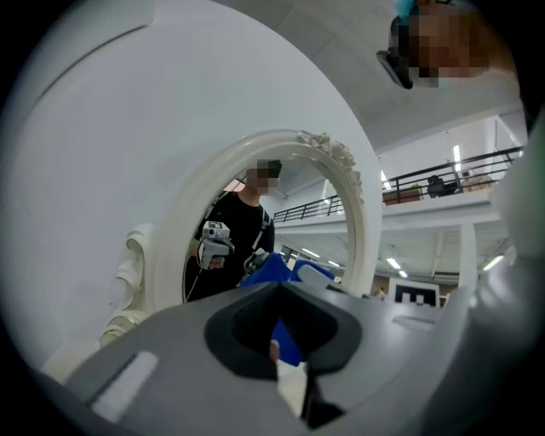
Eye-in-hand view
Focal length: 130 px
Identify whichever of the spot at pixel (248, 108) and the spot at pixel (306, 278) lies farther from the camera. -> the spot at pixel (248, 108)
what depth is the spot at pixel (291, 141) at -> 25.8 cm
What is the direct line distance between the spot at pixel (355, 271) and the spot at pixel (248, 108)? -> 54.6 cm
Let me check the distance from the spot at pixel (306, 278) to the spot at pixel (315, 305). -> 11.3 cm
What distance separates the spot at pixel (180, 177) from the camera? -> 16.6 cm
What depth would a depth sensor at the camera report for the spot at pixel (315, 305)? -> 6.7 cm
